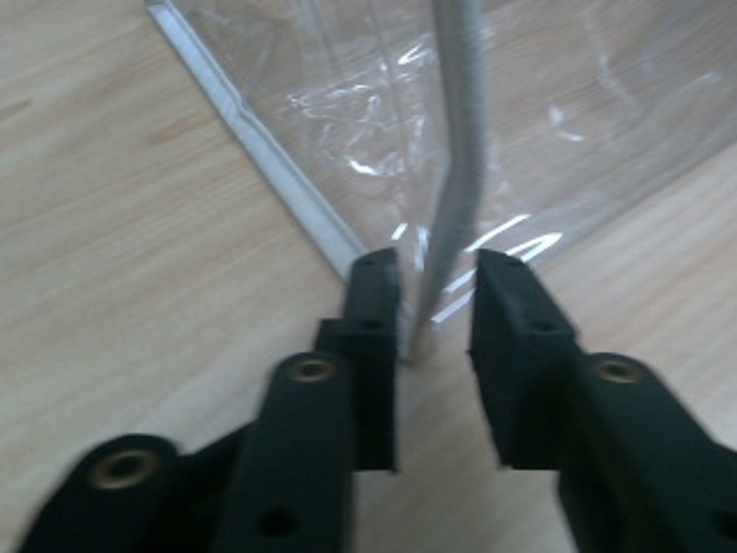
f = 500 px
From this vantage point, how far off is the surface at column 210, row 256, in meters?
~0.16 meters
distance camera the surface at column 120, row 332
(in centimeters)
~15 centimeters
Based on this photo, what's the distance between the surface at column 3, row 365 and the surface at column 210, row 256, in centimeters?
~7 centimeters
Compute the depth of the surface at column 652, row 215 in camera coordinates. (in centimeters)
~15 centimeters
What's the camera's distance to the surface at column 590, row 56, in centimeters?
~18 centimeters
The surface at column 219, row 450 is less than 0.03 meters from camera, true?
nope
